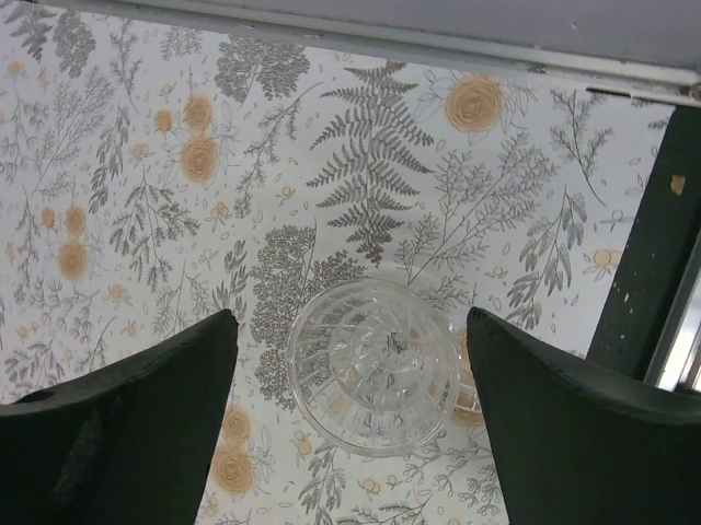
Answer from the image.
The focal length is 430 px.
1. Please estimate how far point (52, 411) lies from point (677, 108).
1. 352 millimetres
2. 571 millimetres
1.
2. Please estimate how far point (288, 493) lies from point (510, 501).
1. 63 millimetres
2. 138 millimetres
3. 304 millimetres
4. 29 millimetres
3.
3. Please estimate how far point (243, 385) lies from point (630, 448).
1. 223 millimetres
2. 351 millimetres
2.
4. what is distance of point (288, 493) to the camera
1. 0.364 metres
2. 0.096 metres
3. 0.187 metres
1.
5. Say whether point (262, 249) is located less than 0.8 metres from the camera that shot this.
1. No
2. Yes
2.
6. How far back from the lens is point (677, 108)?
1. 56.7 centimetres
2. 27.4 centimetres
2.
